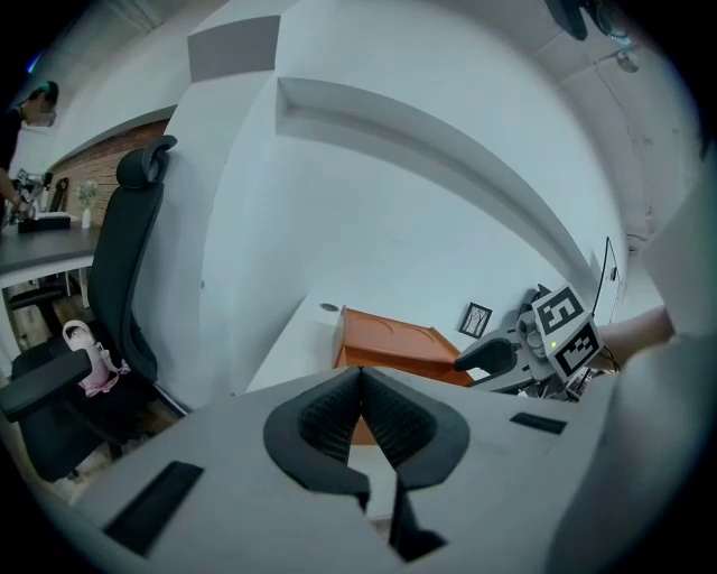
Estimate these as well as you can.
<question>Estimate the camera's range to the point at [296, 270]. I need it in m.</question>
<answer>0.764</answer>
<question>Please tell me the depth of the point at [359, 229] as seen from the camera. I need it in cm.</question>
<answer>76.1</answer>
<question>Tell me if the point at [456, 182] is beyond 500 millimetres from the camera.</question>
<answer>Yes</answer>
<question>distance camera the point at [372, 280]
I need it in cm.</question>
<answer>81.3</answer>
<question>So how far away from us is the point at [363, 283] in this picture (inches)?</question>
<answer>31.9</answer>
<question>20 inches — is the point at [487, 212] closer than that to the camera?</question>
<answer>No</answer>
